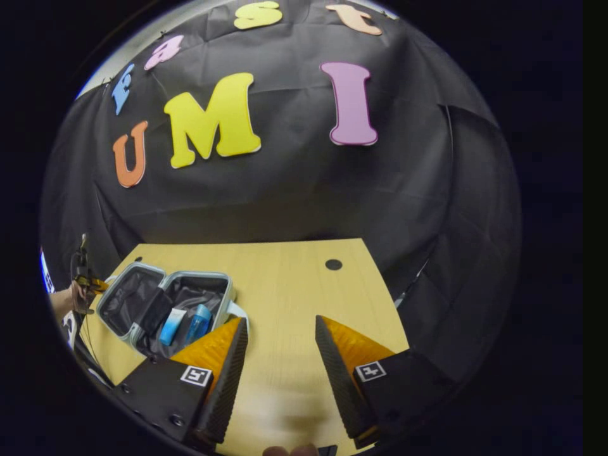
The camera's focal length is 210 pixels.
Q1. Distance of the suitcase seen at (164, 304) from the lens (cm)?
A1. 39.8 centimetres

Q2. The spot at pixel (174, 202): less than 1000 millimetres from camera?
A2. yes

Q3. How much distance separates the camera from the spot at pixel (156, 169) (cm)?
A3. 63.9 centimetres

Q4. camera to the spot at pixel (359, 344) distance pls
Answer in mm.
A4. 102 millimetres

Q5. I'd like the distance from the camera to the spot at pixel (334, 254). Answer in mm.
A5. 721 millimetres

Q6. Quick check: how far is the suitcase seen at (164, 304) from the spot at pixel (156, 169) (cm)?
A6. 59.2 centimetres

